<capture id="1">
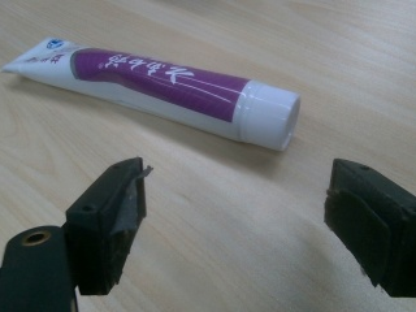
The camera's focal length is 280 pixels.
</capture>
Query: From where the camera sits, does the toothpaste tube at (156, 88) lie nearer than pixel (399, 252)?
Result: No.
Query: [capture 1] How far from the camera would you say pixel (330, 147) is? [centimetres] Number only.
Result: 14.4
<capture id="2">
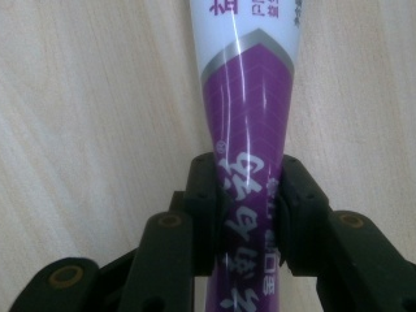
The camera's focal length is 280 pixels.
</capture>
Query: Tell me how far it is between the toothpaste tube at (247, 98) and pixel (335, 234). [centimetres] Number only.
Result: 3.7
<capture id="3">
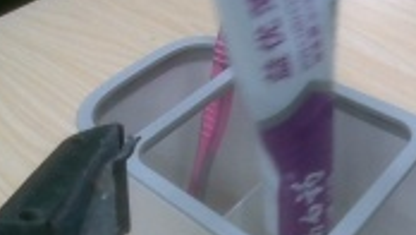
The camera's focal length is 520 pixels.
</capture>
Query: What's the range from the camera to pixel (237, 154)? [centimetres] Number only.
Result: 23.2
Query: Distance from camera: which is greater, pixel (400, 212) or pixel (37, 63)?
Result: pixel (37, 63)
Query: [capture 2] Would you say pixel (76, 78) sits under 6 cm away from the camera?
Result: No.
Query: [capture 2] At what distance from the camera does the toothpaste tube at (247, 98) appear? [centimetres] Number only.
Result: 6.7
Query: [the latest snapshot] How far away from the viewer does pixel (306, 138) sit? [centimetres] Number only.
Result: 18.3
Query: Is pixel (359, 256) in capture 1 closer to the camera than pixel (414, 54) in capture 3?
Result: Yes.
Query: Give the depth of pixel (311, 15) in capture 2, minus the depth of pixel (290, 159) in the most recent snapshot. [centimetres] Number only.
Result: -8.6
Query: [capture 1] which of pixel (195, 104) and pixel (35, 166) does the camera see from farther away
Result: pixel (35, 166)
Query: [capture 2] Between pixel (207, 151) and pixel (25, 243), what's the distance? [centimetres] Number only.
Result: 8.6
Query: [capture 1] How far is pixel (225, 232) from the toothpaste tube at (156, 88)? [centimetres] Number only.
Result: 7.6
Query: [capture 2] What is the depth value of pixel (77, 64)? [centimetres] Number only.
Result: 10.4
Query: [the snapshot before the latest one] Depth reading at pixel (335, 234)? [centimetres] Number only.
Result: 6.1
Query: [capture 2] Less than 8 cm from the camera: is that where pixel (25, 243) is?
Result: No.
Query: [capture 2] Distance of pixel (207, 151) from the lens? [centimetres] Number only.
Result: 11.1
